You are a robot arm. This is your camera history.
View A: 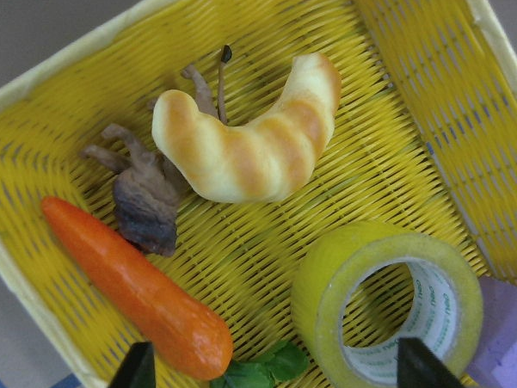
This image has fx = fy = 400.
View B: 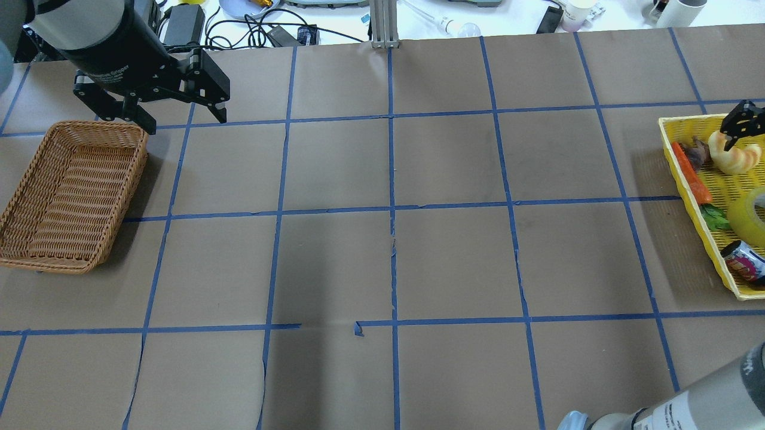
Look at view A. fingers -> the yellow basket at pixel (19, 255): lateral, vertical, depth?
Left 12.3 cm / up 2.8 cm / forward 4.1 cm
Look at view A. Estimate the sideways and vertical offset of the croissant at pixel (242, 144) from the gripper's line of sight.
Left 1.3 cm / up 8.3 cm
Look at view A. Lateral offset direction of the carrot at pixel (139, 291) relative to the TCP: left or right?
Left
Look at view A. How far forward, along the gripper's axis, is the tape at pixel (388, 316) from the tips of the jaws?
Roughly 14.4 cm
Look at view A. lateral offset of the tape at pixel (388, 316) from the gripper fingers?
Right 9.9 cm
